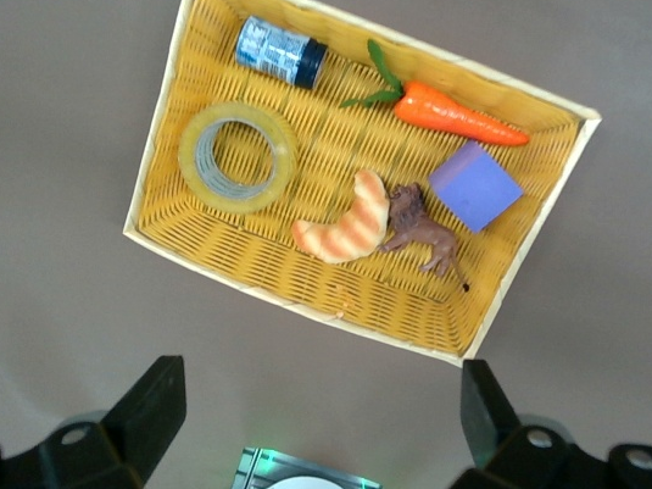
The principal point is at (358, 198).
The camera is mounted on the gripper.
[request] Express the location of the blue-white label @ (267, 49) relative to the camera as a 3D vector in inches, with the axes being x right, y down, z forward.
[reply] -3.3, -5.4, 17.1
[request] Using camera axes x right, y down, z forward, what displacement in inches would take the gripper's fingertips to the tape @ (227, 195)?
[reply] -4.8, -2.5, 12.4
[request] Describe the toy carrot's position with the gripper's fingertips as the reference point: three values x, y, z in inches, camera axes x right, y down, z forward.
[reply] 2.9, -5.8, 11.6
